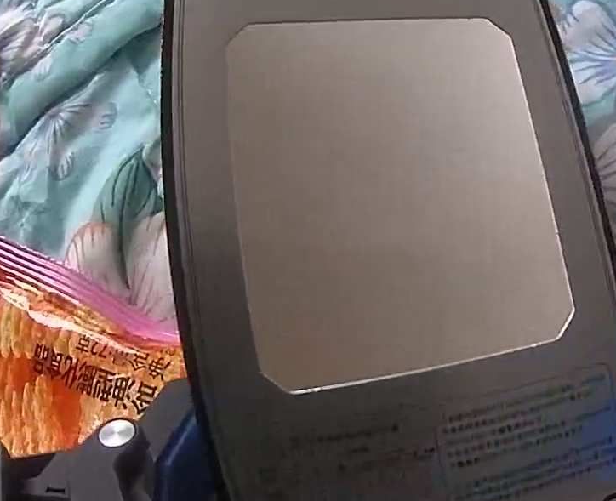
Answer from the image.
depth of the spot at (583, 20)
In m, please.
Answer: 0.144 meters.
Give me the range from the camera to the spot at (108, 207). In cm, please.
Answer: 15.0 centimeters.
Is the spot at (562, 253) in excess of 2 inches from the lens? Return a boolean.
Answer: True
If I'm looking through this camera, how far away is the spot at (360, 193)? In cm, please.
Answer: 8.8 centimeters.
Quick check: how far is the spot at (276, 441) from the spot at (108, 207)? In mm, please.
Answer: 97 millimeters.
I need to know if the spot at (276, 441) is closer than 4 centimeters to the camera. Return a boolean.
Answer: False
